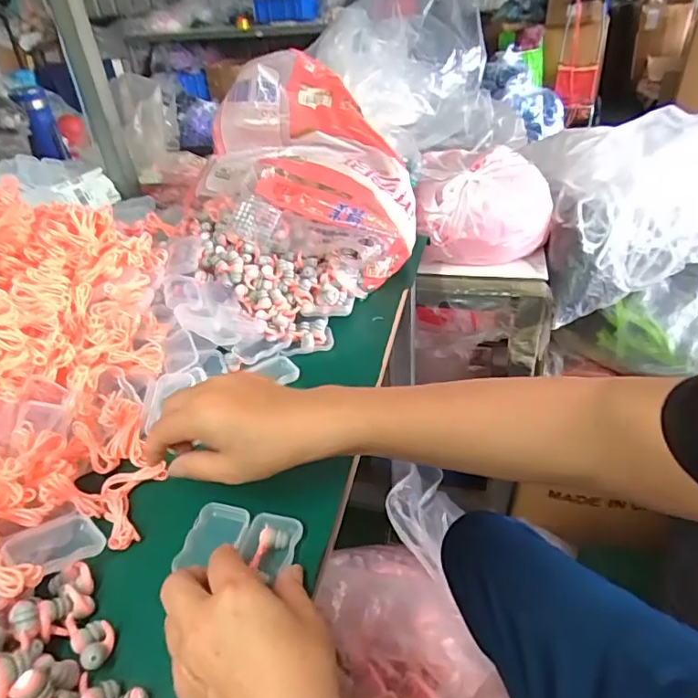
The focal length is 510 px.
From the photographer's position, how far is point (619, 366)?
0.89m

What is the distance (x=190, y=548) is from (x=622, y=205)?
721 millimetres

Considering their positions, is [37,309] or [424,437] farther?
[37,309]

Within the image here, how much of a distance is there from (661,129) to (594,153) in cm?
10.2

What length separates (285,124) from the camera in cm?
64.7

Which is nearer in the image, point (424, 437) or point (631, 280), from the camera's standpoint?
point (424, 437)

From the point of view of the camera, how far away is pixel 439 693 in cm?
71.3

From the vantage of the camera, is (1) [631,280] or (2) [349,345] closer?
(2) [349,345]

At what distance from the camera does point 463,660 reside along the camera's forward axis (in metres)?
0.73

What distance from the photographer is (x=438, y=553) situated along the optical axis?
0.91m

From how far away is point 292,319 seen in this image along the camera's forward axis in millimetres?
537

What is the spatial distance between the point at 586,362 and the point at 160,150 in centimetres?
80.4

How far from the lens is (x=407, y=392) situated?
0.36 metres

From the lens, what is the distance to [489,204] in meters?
0.73

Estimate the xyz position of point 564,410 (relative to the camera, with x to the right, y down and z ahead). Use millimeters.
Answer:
(139, 40, 337)

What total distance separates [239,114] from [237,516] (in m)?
0.52

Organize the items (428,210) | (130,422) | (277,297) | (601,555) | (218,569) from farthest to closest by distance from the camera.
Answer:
(601,555) → (428,210) → (277,297) → (130,422) → (218,569)

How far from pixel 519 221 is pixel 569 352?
29.7 centimetres

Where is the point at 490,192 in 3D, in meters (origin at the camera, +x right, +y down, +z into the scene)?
(0.201, -0.224, 0.731)

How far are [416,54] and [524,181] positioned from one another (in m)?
0.41

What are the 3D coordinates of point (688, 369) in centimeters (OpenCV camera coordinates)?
(52.4, 3.1, 80.7)

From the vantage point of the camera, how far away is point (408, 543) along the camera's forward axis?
0.93 meters

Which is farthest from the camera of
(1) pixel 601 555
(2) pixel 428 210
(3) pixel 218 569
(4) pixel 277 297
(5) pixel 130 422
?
(1) pixel 601 555
